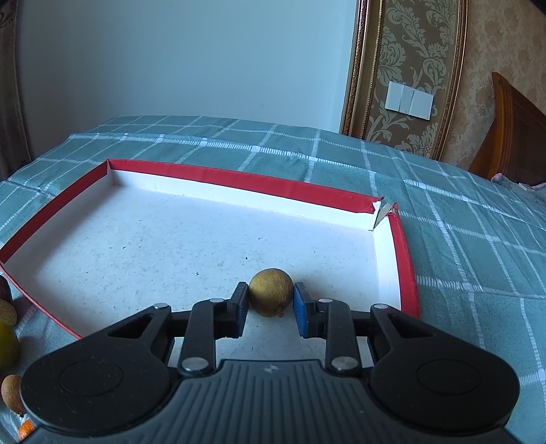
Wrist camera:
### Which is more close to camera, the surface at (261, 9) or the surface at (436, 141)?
surface at (261, 9)

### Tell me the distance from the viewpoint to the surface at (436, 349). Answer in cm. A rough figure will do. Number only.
5

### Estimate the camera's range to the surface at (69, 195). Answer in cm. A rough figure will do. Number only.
21

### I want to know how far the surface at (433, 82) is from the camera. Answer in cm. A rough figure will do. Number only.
59

